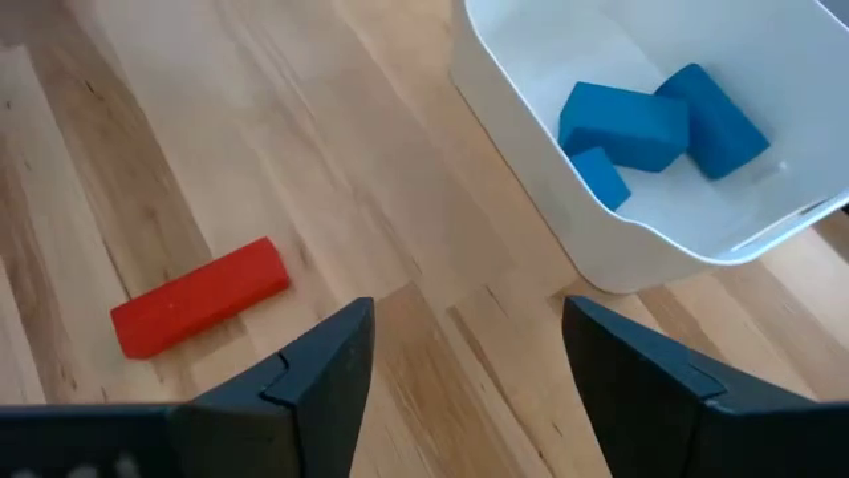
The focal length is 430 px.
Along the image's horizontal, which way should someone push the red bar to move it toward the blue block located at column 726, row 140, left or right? right
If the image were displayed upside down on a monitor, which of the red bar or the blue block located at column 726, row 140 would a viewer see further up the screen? the red bar
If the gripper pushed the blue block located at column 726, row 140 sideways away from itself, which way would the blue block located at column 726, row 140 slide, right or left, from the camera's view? right
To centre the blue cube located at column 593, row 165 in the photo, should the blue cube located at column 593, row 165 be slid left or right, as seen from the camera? left
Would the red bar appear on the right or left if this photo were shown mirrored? right
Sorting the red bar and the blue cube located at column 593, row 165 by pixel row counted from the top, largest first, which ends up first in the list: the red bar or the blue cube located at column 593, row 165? the red bar
